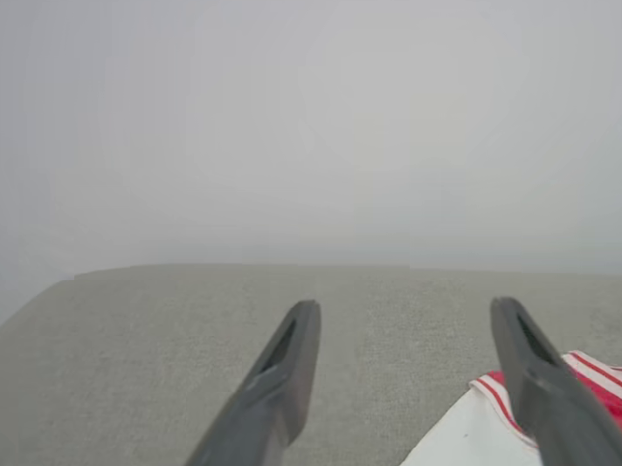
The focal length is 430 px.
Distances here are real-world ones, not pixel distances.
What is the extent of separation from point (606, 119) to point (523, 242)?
20.5 cm

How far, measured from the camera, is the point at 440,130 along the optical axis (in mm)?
535

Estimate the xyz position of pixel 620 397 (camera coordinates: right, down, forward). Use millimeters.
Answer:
(214, 117, 259)

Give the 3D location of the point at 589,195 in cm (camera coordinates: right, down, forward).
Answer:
(40.1, -5.6, 56.2)

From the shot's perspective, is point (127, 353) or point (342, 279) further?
point (342, 279)

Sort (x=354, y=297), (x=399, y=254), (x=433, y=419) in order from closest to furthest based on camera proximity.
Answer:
(x=433, y=419) → (x=354, y=297) → (x=399, y=254)

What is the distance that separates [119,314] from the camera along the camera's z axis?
42.7cm

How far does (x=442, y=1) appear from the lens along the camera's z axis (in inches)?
18.38

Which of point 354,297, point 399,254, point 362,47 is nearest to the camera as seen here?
point 354,297

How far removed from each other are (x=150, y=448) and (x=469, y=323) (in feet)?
0.85

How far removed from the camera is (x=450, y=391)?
0.982 ft

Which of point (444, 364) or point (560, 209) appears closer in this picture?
point (444, 364)

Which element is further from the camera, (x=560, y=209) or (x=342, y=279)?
(x=560, y=209)

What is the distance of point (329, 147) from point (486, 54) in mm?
222

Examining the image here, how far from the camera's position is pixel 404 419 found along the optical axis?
0.931 ft

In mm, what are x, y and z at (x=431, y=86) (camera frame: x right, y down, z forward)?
(144, -178, 511)

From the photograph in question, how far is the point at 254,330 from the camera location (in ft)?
1.26

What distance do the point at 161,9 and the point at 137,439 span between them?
1.414 feet

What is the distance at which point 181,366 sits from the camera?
353mm

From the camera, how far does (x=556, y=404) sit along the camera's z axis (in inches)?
2.49

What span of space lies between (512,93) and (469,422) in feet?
1.34

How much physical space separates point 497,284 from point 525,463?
0.717 ft

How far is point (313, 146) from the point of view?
56.2 centimetres
